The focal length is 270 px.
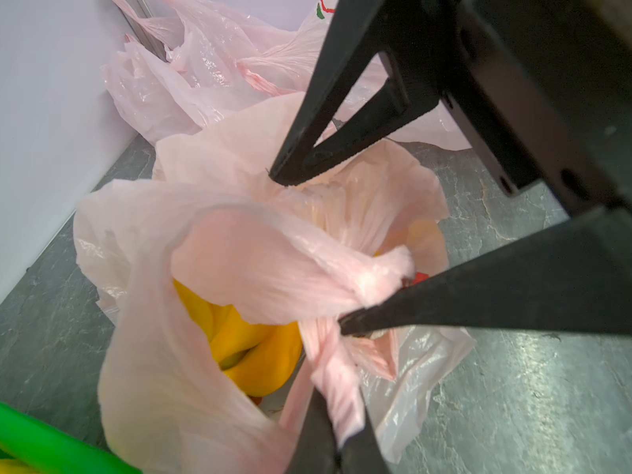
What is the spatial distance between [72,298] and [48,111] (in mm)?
274

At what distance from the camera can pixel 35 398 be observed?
275 mm

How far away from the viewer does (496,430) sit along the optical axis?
0.188 meters

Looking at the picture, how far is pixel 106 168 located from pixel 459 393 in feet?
1.913

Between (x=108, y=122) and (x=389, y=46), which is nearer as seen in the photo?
(x=389, y=46)

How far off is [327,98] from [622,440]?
282 mm

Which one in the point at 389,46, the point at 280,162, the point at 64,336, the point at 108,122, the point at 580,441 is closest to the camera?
the point at 389,46

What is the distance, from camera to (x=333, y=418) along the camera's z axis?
2.74 inches

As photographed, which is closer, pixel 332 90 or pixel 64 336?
pixel 332 90

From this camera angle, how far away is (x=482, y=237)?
0.874 ft

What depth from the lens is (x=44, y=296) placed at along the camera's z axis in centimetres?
34.1

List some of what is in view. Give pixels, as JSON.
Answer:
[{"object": "translucent pink plastic bag", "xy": [160, 369]}, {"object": "twisted bag handle", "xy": [333, 369]}]

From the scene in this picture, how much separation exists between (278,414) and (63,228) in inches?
16.05

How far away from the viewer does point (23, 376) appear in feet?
0.953

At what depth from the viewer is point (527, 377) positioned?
0.200m

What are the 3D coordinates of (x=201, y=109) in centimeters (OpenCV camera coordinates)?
(-13.4, -14.1, 31.9)

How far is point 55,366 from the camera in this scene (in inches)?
11.38

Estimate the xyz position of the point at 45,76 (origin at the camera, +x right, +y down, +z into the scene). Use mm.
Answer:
(-390, -218, 405)
